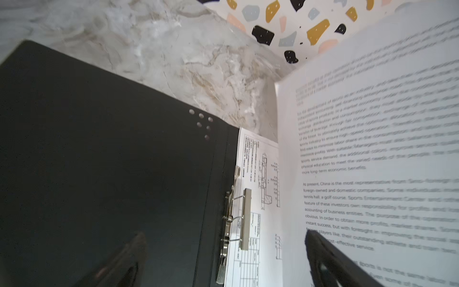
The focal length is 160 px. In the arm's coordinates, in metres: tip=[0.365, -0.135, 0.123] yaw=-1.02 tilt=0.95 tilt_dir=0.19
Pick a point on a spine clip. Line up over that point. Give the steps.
Spine clip: at (244, 218)
Spot straight below the gripper: (182, 234)
Offset right in the image ≈ 0.071 m
Offset up in the image ≈ 0.016 m
Image right, in the arm's axes = (cos(yaw), sin(yaw)) = (cos(-1.02), sin(-1.02)) = (0.523, -0.852)
Image up, in the arm's axes = (-sin(yaw), cos(yaw)) = (0.852, 0.523)
Move = offset right · image right + offset up · image up = 0.071 · (0.523, -0.852) + 0.016 · (0.852, 0.523) = (0.051, -0.052) m
Target = tip + move = (0.365, -0.135) + (0.051, -0.052) = (0.416, -0.187) m
Distance to move = √(0.051² + (-0.052)²) = 0.073 m
Lined up already (within 0.02 m)? 0.073 ≥ 0.02, so no
